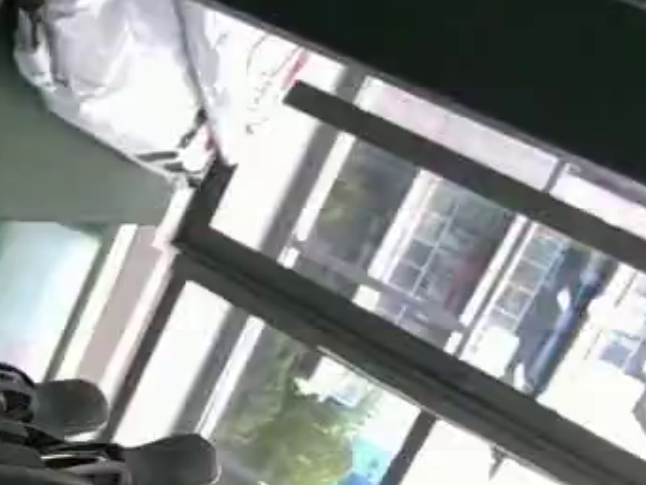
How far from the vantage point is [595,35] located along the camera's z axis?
0.283 m

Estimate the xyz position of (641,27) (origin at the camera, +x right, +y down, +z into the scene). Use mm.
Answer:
(98, -68, 280)

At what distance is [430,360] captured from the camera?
10.035ft

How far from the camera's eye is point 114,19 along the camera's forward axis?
0.437 metres

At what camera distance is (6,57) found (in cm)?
42.1

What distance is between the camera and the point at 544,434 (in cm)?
298.4

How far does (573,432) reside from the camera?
2968 mm

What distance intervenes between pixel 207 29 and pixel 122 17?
59 mm

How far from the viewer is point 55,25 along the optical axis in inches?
16.20

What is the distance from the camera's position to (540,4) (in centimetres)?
28.6

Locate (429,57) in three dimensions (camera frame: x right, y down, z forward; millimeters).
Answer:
(35, -64, 297)

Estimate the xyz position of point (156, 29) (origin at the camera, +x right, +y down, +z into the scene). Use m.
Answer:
(-0.097, -0.123, 0.469)

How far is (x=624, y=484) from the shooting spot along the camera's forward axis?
2935 millimetres

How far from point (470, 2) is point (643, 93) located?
0.205 ft
